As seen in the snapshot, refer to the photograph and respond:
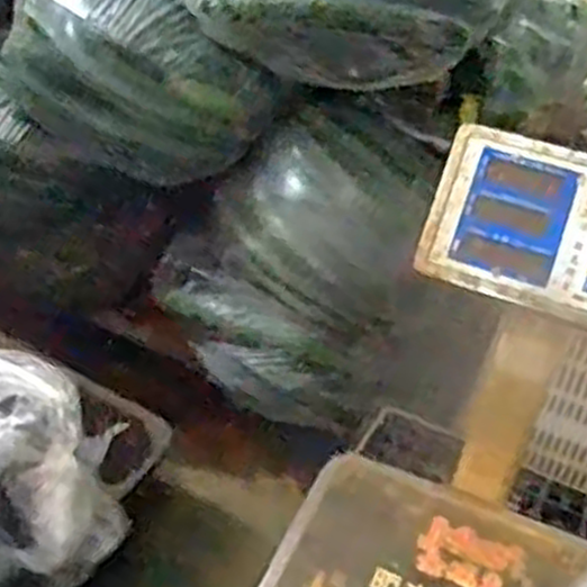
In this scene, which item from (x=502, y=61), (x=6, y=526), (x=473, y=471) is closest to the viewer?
(x=6, y=526)

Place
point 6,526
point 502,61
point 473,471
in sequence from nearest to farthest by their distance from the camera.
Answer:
point 6,526
point 473,471
point 502,61

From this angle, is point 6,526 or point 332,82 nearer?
point 6,526

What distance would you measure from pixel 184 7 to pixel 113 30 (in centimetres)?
8.8

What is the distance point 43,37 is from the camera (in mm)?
1015

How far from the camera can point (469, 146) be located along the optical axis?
0.791 meters

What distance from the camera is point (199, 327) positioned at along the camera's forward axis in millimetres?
1124

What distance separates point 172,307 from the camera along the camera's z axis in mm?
1117

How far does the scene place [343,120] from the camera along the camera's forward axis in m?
1.004

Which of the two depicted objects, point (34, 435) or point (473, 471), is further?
point (473, 471)

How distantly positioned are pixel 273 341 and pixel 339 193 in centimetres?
20.2

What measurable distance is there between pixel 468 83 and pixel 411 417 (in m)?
0.397

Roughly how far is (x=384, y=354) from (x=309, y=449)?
0.488 feet

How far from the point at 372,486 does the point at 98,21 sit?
1.995ft

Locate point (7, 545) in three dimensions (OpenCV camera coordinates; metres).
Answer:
(-0.246, 0.216, 0.772)

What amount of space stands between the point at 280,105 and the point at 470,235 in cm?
35.7

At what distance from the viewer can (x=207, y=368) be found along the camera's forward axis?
1.138 meters

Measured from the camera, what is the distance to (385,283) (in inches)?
41.72

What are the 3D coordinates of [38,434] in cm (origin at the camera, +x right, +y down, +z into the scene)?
(-23.0, 12.7, 80.2)

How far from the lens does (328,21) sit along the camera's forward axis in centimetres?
89.8

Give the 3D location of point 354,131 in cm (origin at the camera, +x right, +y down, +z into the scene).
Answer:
(7.2, -19.0, 100.6)

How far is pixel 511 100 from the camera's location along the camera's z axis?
1.016 m

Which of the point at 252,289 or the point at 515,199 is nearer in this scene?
the point at 515,199
